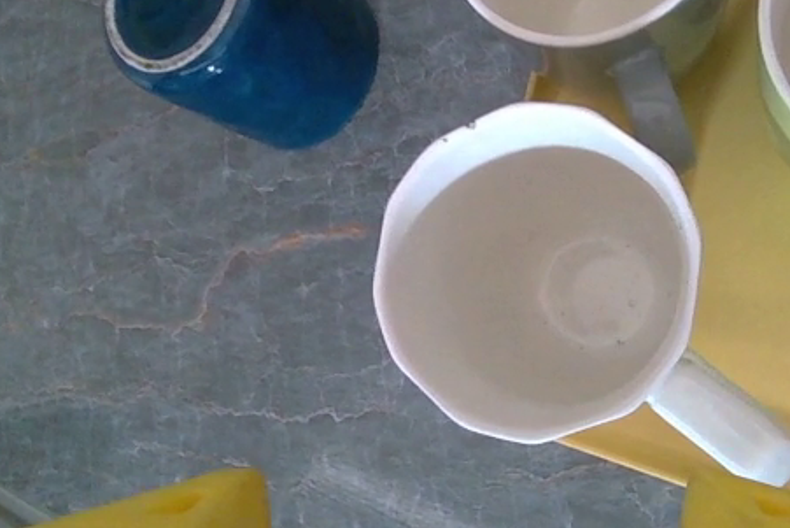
Would the left arm have the shorter reach to the grey handle located at <654, 107>, if arms stood at the photo's left and right edges?
A. no
B. yes
A
Would pushing the grey handle located at <654, 107> toward the gripper mean moving it leftward in the camera's view?
A. no
B. yes
B
A horizontal line sweeps up the photo from the bottom edge. Which of the white mug located at <538, 295> or the grey handle located at <654, 107> does it touch first?
A. the grey handle
B. the white mug
B
